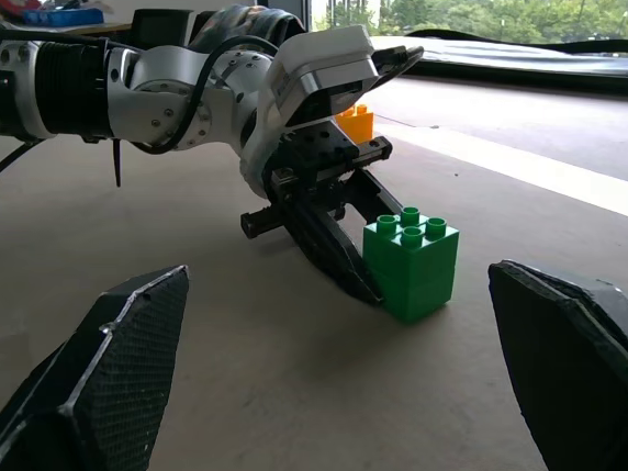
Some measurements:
distance camera to pixel (283, 121) - 22 cm
closest between pixel (545, 280) and pixel (289, 41) - Pixel (545, 280)
line length pixel (384, 64) to pixel (283, 121) - 6 cm
